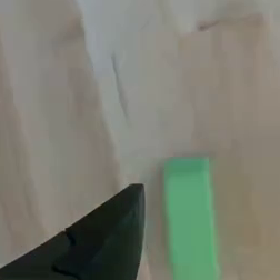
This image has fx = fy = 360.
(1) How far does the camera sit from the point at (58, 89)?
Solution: 0.193 m
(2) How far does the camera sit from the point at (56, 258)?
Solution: 0.066 m
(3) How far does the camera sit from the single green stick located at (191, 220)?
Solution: 0.171 m
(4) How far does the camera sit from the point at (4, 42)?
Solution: 0.200 m
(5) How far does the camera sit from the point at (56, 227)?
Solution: 0.188 m
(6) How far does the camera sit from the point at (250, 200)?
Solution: 0.169 m
